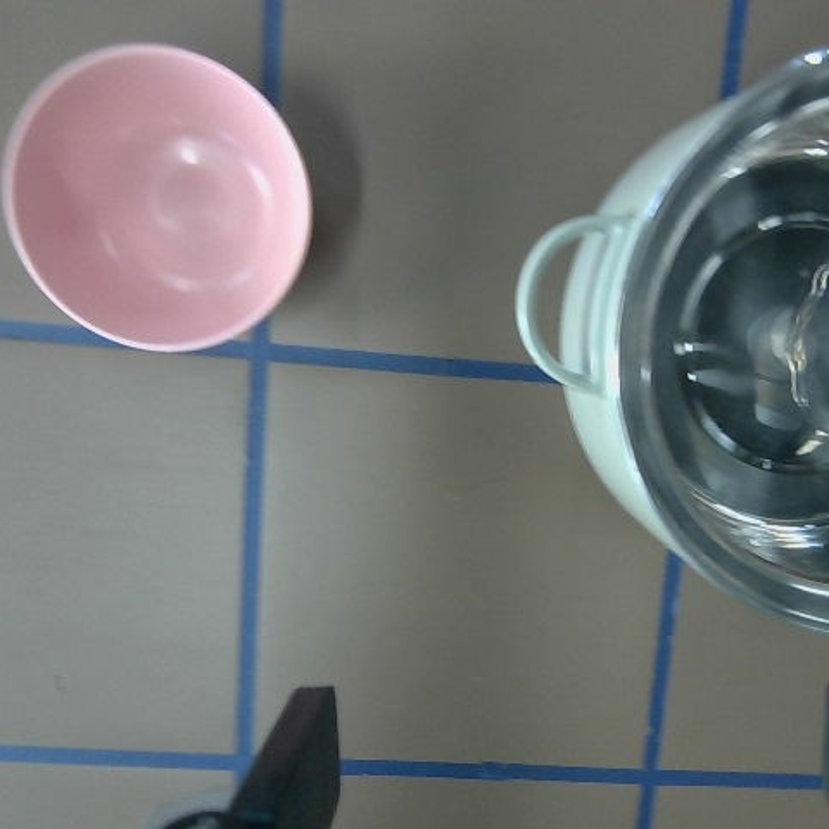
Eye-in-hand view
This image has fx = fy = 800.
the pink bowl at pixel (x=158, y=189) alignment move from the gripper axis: Left 193mm, up 147mm
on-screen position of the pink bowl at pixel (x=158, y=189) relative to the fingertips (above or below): Above
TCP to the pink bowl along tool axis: 260mm
